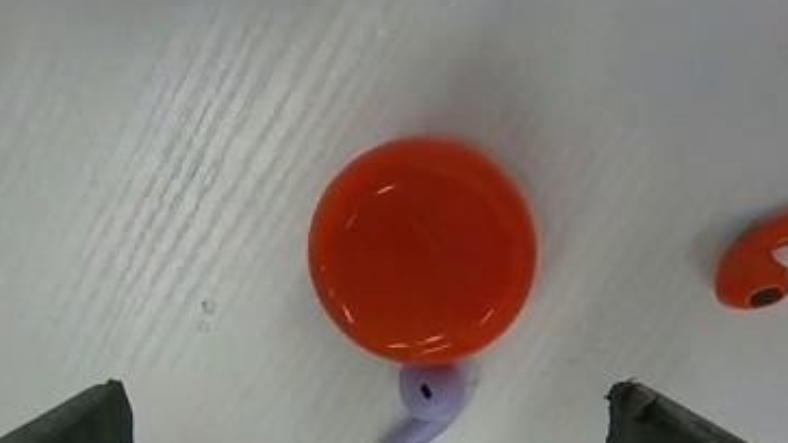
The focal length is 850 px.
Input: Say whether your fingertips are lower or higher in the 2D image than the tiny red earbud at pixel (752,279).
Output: Lower.
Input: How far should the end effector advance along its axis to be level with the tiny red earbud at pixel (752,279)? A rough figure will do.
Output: Around 3 cm.
